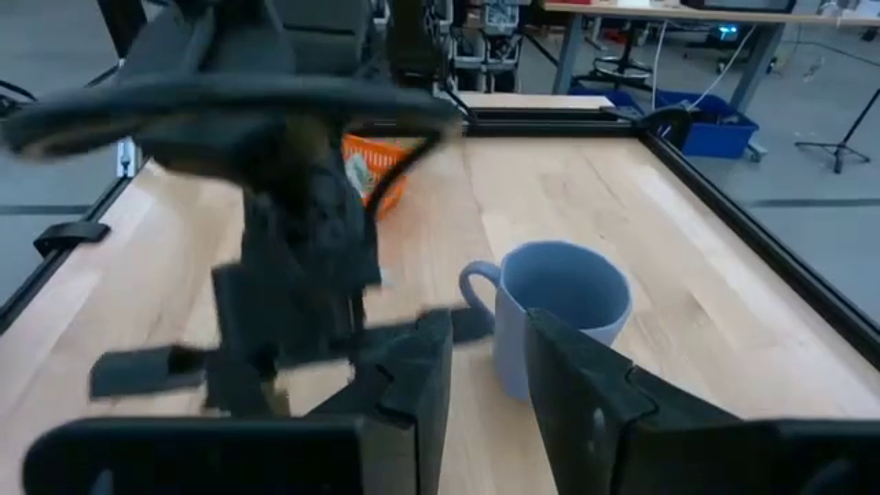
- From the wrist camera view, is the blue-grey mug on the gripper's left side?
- No.
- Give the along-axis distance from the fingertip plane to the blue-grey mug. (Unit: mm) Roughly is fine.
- 210mm.
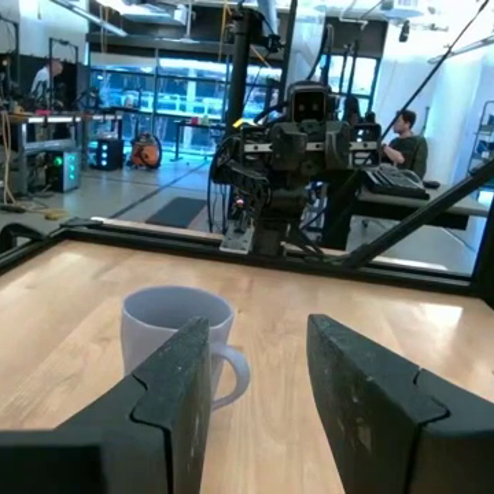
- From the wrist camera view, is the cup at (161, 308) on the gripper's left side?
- Yes.
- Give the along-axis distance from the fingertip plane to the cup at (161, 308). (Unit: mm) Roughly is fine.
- 250mm.
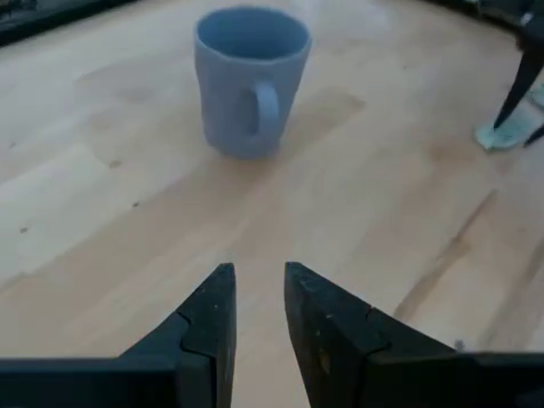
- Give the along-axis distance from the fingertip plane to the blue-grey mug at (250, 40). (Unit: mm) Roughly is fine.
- 244mm.
